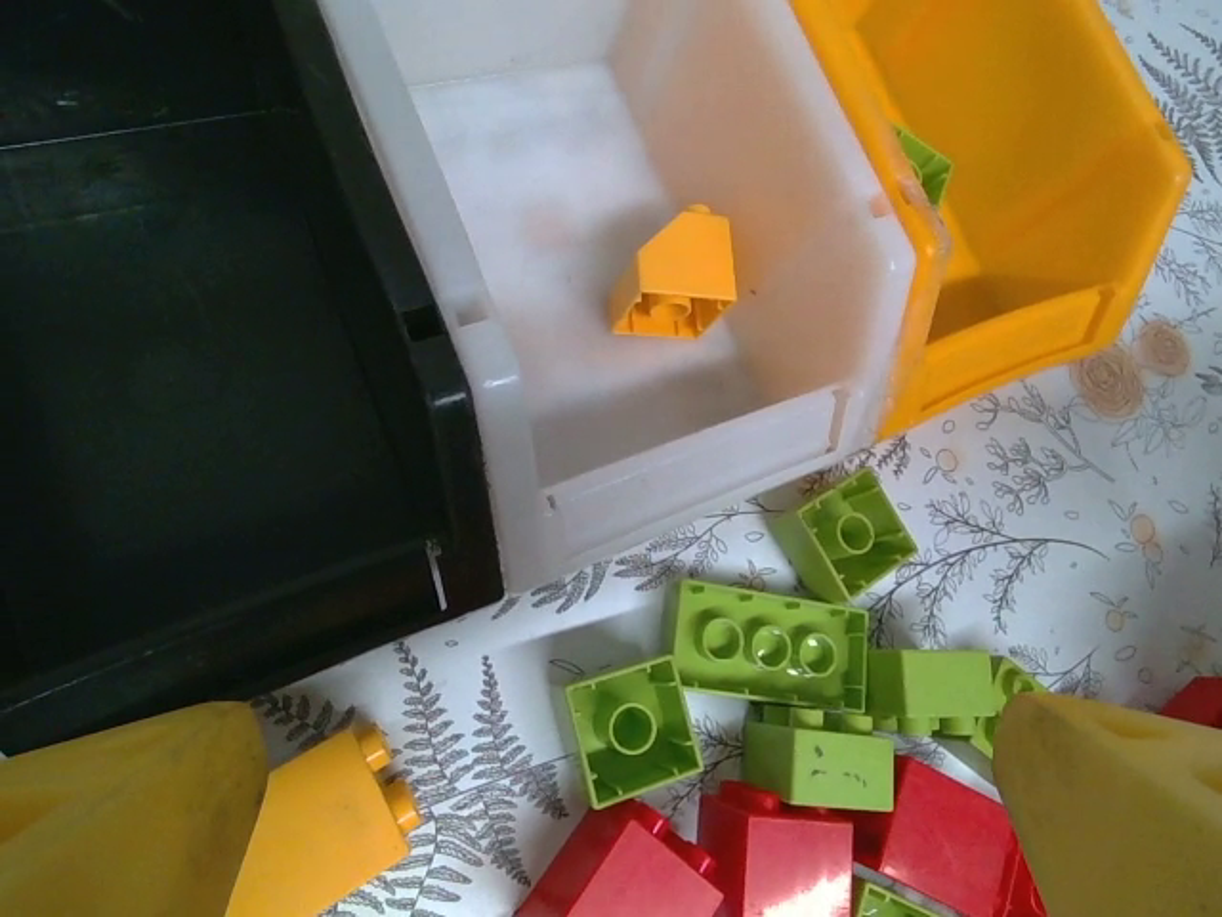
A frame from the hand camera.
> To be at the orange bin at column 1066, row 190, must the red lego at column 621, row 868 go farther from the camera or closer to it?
farther
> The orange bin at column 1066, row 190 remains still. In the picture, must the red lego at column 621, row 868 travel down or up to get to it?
up
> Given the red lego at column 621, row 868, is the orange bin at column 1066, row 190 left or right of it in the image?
right
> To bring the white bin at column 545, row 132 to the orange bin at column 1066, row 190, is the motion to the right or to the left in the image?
right
